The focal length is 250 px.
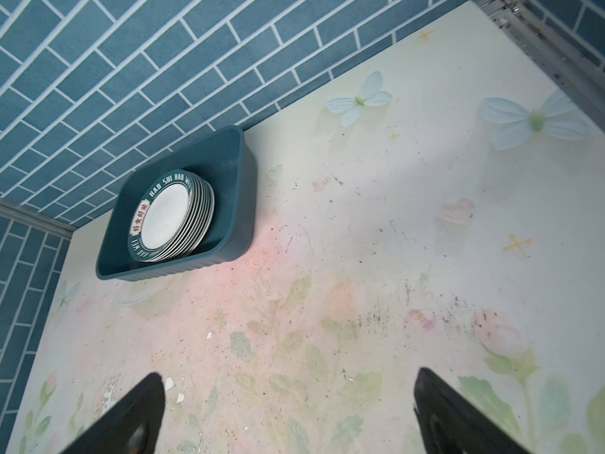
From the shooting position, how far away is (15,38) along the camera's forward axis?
0.394 metres

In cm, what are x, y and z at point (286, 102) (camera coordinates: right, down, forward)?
(-3.8, -25.6, 57.4)

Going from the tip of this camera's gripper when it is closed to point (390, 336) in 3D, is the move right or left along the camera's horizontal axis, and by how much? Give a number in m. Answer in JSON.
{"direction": "right", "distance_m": 0.108}

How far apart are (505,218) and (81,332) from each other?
2.647 feet

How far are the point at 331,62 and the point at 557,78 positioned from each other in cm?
33.9

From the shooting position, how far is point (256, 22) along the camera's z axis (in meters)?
0.444

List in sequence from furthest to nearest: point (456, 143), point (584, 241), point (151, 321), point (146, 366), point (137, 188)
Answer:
point (137, 188), point (151, 321), point (146, 366), point (456, 143), point (584, 241)

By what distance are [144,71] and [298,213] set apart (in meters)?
0.386

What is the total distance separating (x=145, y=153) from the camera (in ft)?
2.008

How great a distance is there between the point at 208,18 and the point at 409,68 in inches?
13.55

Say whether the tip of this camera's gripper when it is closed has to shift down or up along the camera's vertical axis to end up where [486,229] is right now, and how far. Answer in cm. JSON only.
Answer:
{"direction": "up", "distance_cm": 5.2}

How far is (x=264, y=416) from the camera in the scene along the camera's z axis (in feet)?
1.038

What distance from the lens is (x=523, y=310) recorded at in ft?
0.873

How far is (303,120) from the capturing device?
1.675ft

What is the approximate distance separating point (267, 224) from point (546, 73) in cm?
42.1

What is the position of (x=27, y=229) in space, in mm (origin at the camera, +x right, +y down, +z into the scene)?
(-813, 5, 694)

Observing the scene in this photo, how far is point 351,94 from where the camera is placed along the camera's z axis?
48.5cm

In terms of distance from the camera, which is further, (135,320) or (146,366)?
(135,320)

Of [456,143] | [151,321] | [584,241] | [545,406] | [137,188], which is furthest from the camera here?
[137,188]

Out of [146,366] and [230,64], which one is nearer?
[146,366]

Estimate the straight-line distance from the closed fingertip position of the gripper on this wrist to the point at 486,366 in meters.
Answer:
0.260

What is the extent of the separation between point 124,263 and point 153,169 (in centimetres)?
20.7

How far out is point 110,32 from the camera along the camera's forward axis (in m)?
0.414

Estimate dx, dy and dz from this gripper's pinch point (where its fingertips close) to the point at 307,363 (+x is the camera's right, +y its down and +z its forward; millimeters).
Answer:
(13, 110, 232)

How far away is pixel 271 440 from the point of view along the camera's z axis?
0.302m

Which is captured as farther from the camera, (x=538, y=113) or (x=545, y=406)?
(x=538, y=113)

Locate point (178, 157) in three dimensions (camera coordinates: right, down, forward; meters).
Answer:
(-0.268, -0.139, 0.535)
